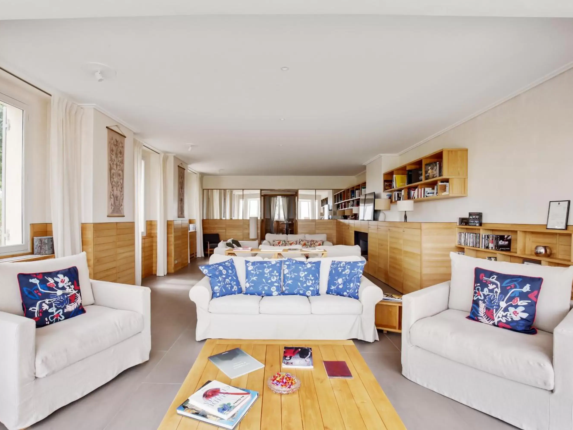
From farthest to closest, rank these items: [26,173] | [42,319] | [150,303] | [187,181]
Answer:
[187,181]
[150,303]
[26,173]
[42,319]

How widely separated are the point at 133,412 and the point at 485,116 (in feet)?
15.7

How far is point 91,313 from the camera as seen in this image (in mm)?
2358

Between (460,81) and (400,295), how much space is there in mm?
2585

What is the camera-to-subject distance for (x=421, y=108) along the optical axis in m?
3.85

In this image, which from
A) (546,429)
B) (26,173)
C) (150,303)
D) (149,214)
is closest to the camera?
(546,429)

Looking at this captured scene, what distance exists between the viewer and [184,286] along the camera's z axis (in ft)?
17.5

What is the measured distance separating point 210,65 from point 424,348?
116 inches

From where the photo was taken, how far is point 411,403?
2.08 m

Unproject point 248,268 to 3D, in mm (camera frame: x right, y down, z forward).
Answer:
(-420, 590, 3250)

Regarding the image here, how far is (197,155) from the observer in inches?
265

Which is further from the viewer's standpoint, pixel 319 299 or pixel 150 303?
pixel 150 303

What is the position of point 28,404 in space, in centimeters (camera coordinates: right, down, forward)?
(-152, 111, 168)

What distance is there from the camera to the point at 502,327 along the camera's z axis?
2.20 m

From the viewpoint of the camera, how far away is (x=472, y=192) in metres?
4.17

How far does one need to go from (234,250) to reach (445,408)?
389 cm

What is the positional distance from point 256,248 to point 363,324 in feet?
10.8

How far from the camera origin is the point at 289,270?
10.6 ft

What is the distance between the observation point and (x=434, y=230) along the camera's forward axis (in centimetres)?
435

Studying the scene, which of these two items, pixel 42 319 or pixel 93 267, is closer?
pixel 42 319

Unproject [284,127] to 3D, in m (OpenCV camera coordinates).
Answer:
(-0.04, -1.37, 4.63)

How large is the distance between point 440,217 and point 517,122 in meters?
1.91

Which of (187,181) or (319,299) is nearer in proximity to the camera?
(319,299)
